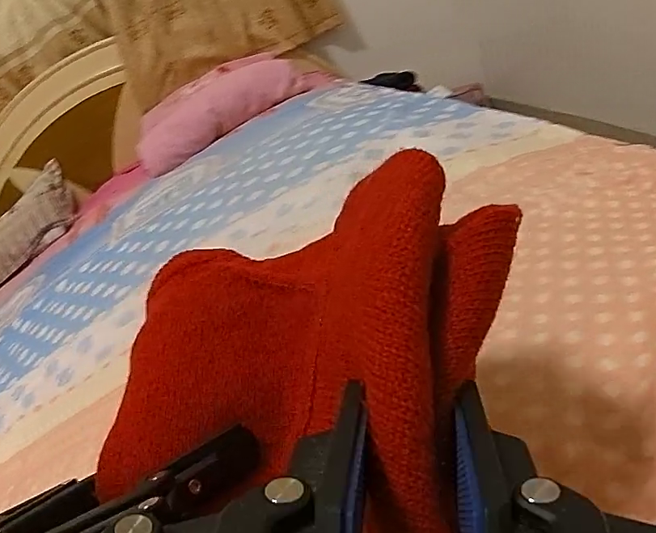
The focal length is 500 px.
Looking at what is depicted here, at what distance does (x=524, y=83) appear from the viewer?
1.750m

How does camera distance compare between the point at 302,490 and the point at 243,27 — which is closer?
the point at 302,490

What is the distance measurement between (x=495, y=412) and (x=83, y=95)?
1.898 meters

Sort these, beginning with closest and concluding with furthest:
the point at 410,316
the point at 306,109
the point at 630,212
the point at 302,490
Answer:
the point at 302,490 → the point at 410,316 → the point at 630,212 → the point at 306,109

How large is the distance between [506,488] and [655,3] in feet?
4.520

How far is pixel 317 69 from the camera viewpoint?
1769 mm

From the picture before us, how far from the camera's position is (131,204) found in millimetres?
1268

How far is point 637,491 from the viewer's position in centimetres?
16.4

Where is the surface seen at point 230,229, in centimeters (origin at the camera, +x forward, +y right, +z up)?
(68.5, -13.6, 5.1)

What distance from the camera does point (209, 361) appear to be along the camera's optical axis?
18.2 cm

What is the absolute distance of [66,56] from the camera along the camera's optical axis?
5.318 ft

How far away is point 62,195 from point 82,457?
1.562 meters

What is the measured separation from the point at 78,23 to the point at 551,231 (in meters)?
1.933

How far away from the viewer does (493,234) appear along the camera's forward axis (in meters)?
0.126

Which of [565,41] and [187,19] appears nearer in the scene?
[565,41]

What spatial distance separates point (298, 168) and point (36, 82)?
1478mm

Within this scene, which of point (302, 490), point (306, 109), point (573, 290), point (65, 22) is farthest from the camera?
point (65, 22)

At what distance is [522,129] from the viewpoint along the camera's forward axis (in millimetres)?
585

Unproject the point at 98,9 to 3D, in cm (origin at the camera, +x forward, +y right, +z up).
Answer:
(157.0, -91.1, 95.7)

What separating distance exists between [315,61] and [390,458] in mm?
1884

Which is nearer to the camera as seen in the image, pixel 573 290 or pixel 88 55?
pixel 573 290

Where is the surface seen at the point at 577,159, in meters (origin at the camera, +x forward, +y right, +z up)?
(0.443, 0.245, 0.108)

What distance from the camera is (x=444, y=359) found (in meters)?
0.110
